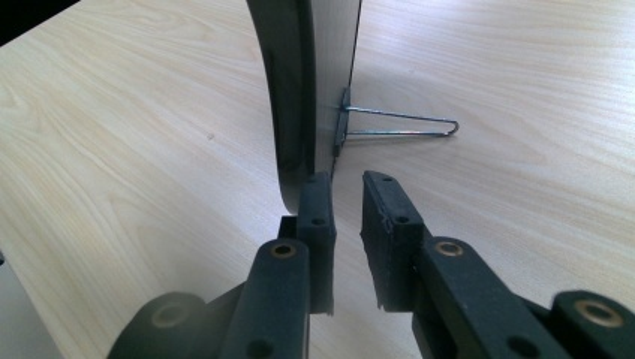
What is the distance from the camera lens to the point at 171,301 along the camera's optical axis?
60 mm

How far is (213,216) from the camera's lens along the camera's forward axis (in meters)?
0.206

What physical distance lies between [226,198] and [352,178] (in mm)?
82

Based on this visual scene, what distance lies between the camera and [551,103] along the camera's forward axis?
0.207 metres

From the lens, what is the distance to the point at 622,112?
19.4 centimetres

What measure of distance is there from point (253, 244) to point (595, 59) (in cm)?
26.0

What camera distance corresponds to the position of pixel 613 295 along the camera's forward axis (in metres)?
0.142

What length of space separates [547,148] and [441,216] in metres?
0.078

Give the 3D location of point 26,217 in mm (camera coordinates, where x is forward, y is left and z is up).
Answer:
(237, 213, -28)

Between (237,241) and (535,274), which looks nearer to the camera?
(535,274)

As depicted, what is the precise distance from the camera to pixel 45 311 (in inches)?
7.44

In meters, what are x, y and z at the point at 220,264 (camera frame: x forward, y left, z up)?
(0.186, 0.055, -0.049)

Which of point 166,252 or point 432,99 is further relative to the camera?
point 432,99

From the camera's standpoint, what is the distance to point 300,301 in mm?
56

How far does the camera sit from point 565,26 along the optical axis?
9.69 inches

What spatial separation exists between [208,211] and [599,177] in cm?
22.5

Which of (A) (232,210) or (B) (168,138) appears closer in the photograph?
(A) (232,210)
